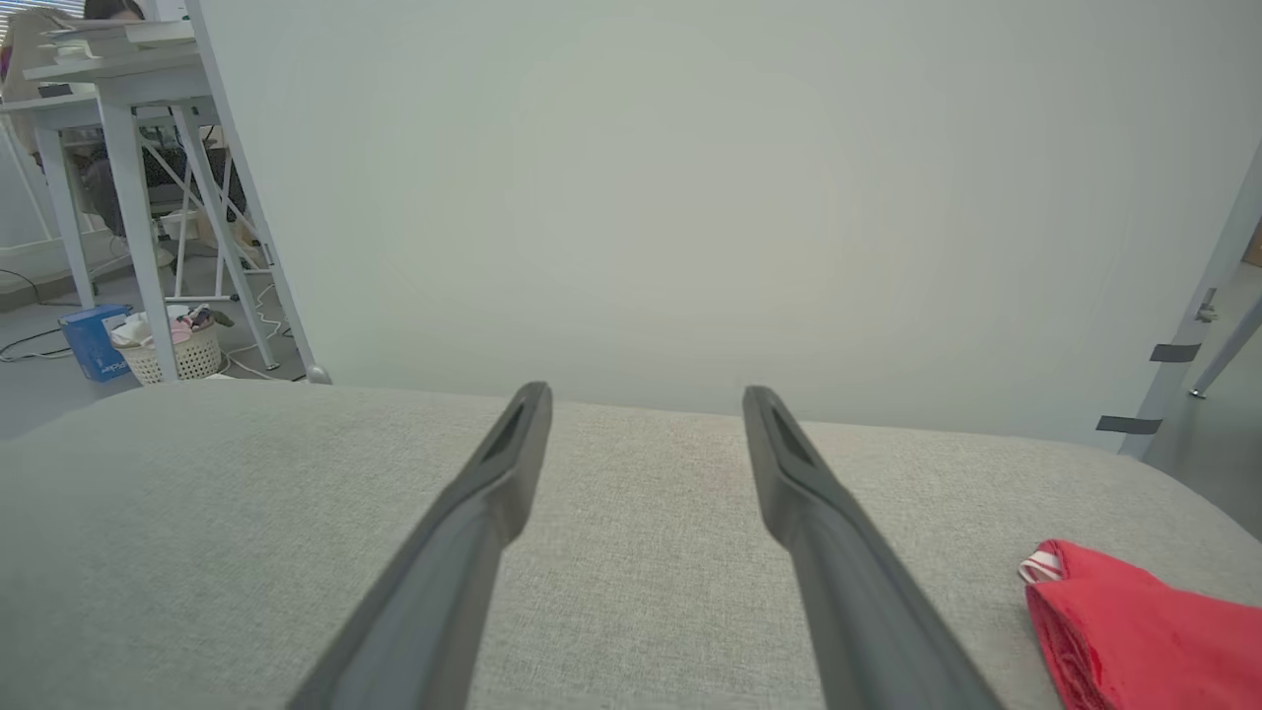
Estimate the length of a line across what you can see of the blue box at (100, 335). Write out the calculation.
Physical span ≈ 21.9 cm
Edge pixels: (93, 308), (112, 378)
Span in the image = √((112 − 93)² + (378 − 308)²) = 73 px
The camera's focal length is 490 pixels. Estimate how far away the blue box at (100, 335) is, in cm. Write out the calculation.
Distance from the camera = focal length × physical span / span in the image = 490 × 21.9 / 73 = 147.0 cm
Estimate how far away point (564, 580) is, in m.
0.269
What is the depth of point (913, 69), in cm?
44.5
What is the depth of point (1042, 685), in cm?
20.9
